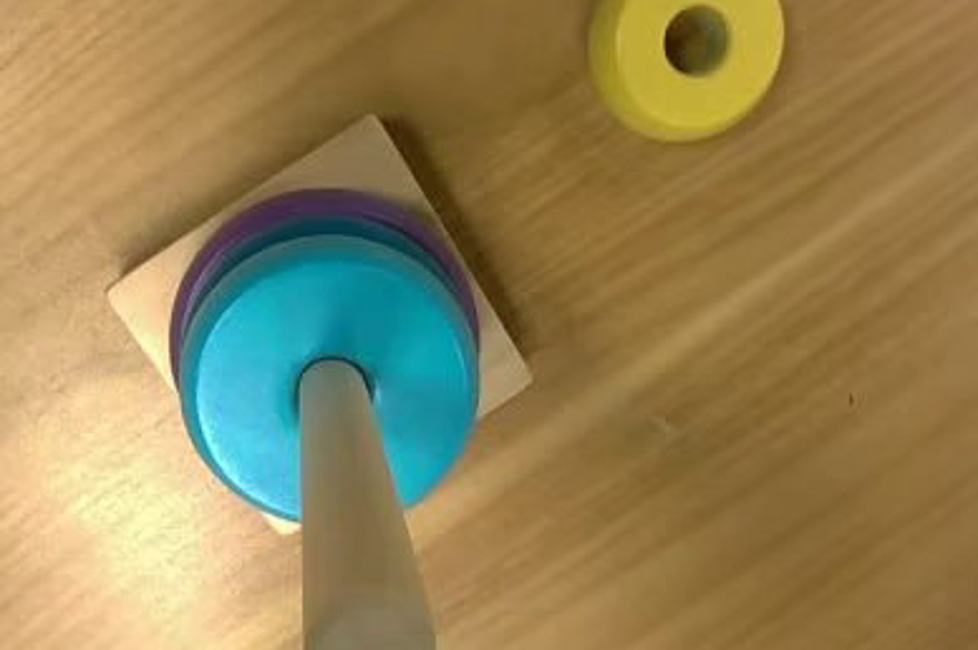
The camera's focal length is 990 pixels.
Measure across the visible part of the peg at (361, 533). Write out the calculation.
Actual span ≈ 1.5 cm
Edge pixels: (300, 535), (409, 532)
Span in the image = sqrt((409 - 300)^2 + (535 - 532)^2) = 109 px
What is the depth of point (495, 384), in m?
0.27
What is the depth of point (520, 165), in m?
0.27
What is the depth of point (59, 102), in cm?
26.1
